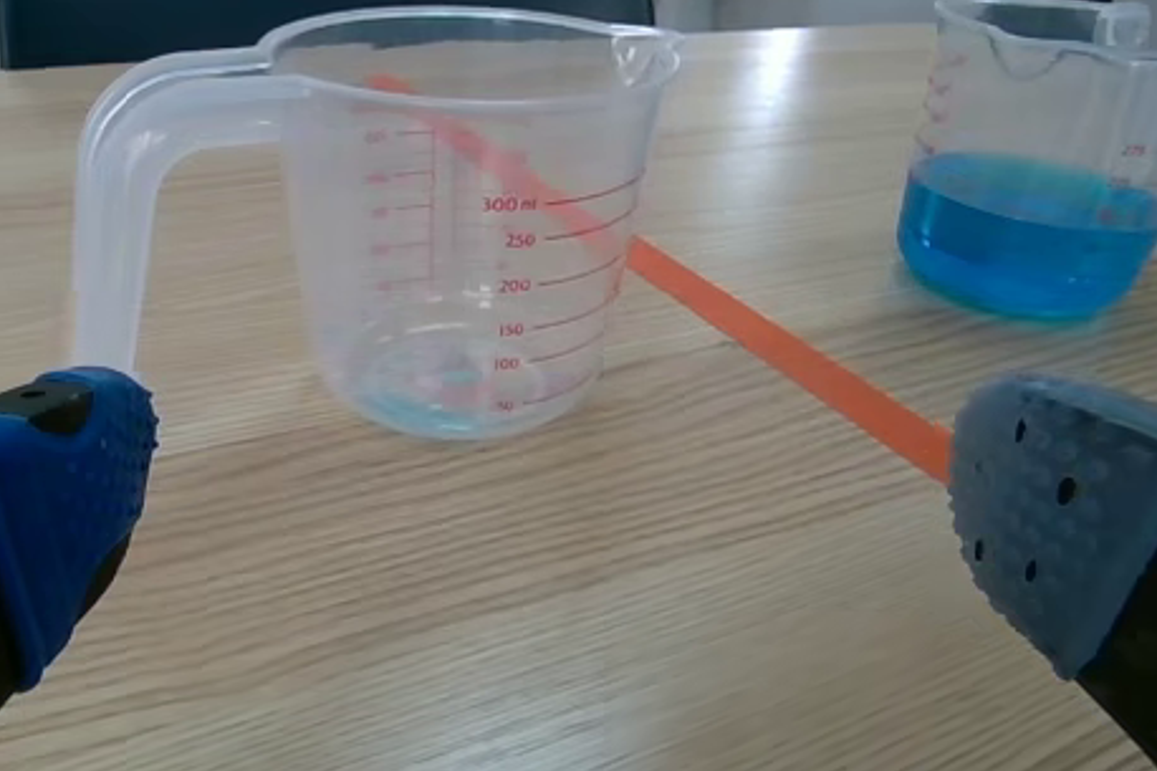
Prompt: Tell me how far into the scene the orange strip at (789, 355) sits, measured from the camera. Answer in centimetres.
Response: 29.4

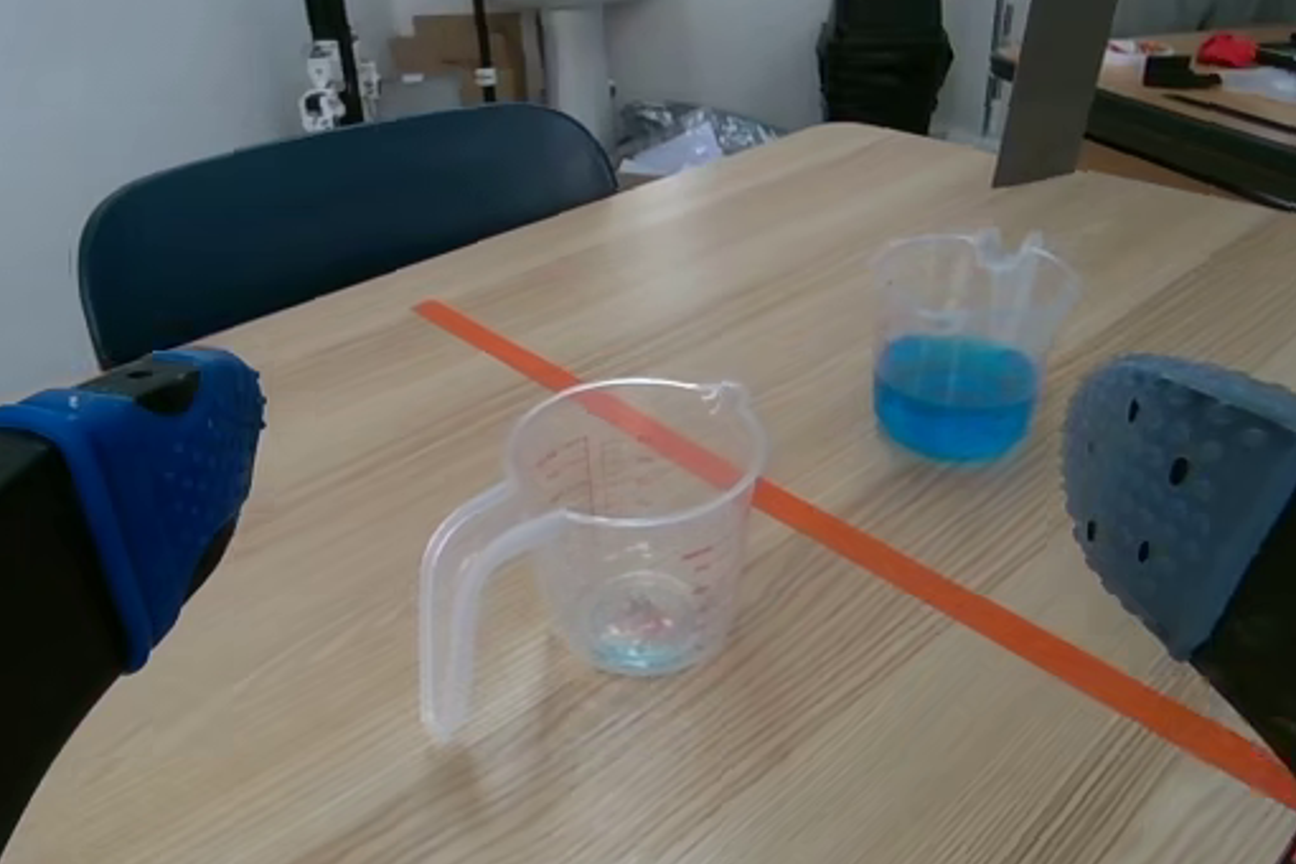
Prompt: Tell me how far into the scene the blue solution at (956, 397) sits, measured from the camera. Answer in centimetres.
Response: 46.6

